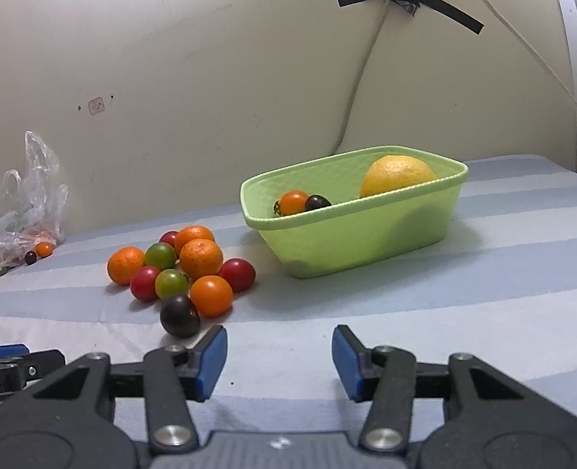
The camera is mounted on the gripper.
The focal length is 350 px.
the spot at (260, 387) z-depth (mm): 165
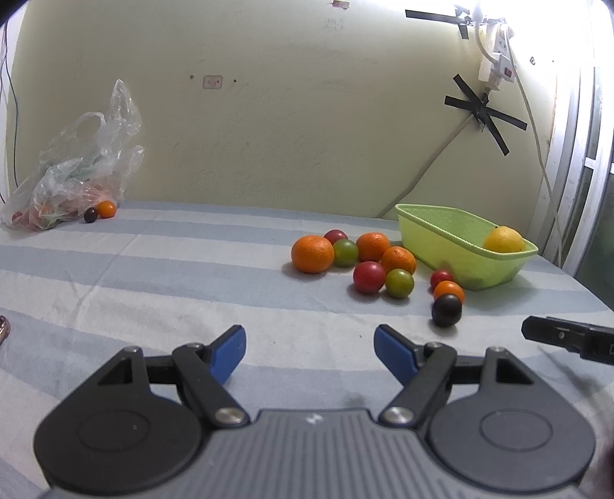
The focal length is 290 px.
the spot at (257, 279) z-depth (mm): 264
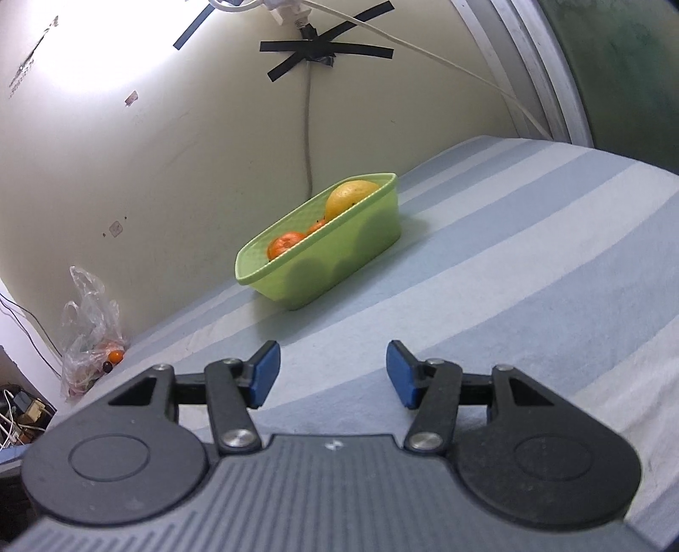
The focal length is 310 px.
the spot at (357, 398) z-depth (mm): 154
